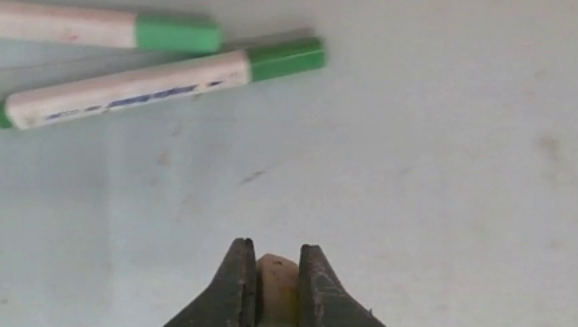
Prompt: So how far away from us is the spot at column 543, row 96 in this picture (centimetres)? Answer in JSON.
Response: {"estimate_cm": 23.7}

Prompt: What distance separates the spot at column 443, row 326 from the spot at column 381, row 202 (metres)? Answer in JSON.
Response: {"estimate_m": 0.058}

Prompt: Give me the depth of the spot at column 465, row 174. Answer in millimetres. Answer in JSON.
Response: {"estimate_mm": 233}

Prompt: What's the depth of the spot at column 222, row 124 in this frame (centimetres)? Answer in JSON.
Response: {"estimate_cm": 22.1}

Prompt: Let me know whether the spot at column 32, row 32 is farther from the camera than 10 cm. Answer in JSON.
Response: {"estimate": true}

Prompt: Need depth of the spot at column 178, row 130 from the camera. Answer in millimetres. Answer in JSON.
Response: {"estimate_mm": 219}

